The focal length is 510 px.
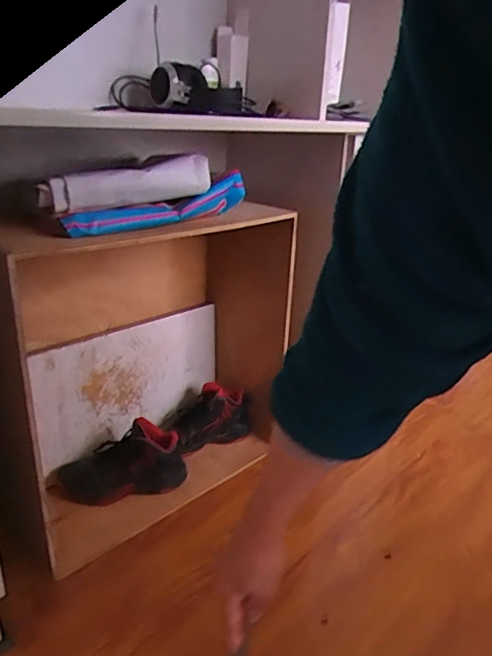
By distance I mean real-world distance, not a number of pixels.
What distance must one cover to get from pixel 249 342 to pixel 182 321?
0.584 feet

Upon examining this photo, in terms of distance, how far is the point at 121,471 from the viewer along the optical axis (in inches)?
43.43

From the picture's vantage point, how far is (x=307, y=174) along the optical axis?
106.7cm

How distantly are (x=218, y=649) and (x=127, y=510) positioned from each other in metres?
0.355

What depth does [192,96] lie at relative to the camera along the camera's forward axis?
1.056m

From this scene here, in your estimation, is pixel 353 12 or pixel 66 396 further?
pixel 353 12

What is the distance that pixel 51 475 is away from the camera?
1097mm

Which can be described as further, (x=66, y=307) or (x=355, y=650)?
(x=66, y=307)

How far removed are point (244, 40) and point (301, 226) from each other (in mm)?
549

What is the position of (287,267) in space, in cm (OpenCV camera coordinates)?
(9.1, -13.2, 112.2)

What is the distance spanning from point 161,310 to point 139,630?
2.255 ft

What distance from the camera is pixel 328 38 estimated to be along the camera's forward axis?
1119 mm

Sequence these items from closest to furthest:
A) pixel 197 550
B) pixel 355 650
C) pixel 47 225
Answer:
1. pixel 47 225
2. pixel 355 650
3. pixel 197 550

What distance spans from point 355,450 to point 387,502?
2.526 feet

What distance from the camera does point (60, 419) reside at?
3.609 ft

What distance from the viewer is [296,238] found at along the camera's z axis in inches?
43.75

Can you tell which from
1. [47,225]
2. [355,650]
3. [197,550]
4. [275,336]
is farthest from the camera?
[275,336]

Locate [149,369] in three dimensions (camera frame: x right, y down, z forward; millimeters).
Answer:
(-233, 100, 1227)

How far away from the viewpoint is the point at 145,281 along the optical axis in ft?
3.755

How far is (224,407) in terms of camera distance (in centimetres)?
123.6

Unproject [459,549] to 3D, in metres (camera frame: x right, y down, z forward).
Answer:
(0.421, 0.438, 1.010)

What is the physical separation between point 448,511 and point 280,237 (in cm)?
68.1

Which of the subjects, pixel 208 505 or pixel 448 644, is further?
pixel 208 505
